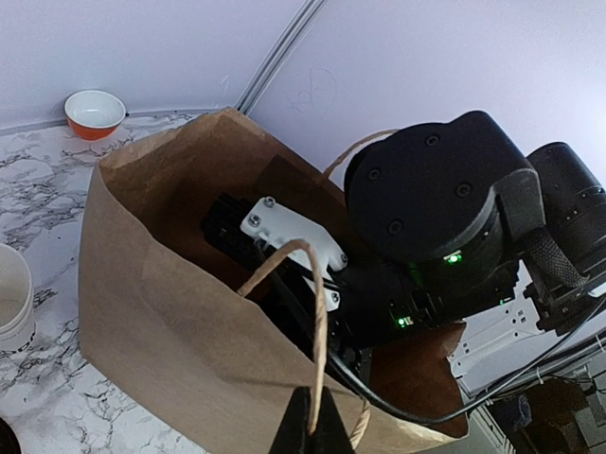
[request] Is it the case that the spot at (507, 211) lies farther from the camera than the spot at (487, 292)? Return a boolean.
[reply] false
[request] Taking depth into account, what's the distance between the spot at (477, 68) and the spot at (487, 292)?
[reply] 56.7 cm
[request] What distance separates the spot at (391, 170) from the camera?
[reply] 11.5 cm
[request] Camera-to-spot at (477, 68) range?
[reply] 51.6 cm
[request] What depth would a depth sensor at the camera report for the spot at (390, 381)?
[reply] 25.5 cm
